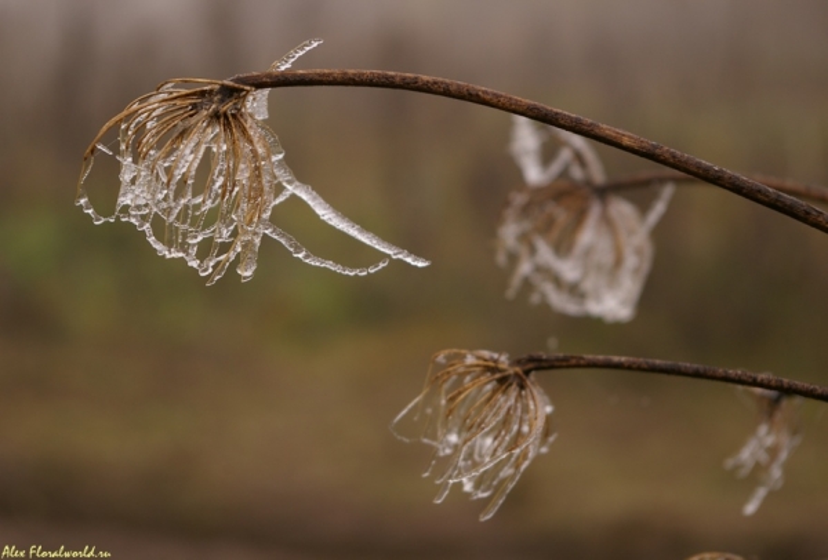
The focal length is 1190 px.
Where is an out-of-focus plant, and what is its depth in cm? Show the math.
Location: (574, 229)
Opposite edges: (516, 117), (620, 320)
Size in the image = √((620 - 516)² + (320 - 117)²) = 228 px
Real size ≈ 4.0 cm
Depth = focal length · real size / size in the image = 1190 · 4.0 / 228 = 20.9 cm
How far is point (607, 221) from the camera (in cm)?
20.4
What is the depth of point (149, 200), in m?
0.13
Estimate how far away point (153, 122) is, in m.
0.13
